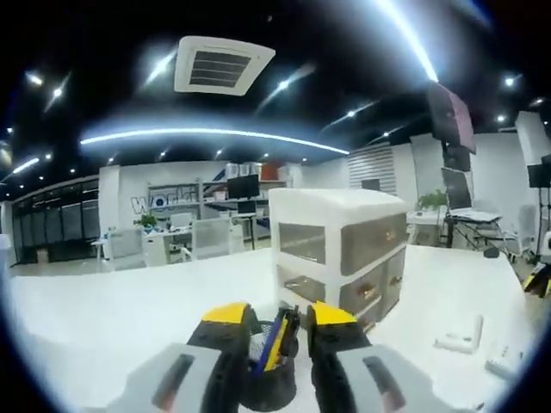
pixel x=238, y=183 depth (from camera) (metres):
3.00
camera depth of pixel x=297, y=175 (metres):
6.07
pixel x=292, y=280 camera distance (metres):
0.28
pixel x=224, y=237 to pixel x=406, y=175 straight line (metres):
4.71
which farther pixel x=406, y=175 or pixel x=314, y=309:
pixel x=406, y=175
